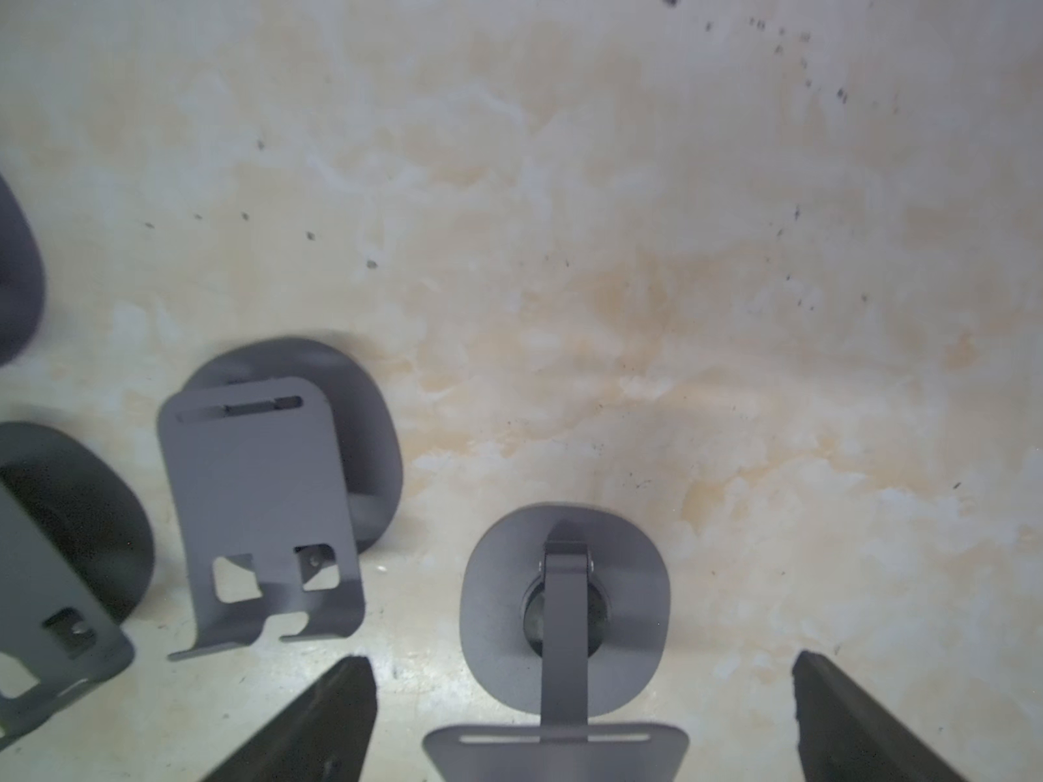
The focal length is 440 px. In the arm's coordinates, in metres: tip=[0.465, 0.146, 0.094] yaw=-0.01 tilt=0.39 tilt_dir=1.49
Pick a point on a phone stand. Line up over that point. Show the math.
Phone stand: at (563, 595)
Going straight down, the gripper lands at: (582, 546)
Offset right in the image: about -0.007 m
Offset up in the image: about -0.012 m
Image right, in the arm's axes = (cos(yaw), sin(yaw)) = (cos(-0.01), sin(-0.01)) = (1.000, -0.010)
Image up, in the arm's axes = (-sin(yaw), cos(yaw)) = (0.010, 1.000)
Move = offset right * image right + offset up * image up = -0.007 * (1.000, -0.010) + (-0.012) * (0.010, 1.000) = (-0.007, -0.012) m
New position = tip + move = (0.465, 0.146) + (-0.007, -0.012) = (0.458, 0.134) m
Distance to move = sqrt((-0.007)^2 + (-0.012)^2) = 0.014 m
Lined up already (within 0.02 m)? 0.014 < 0.02, so yes
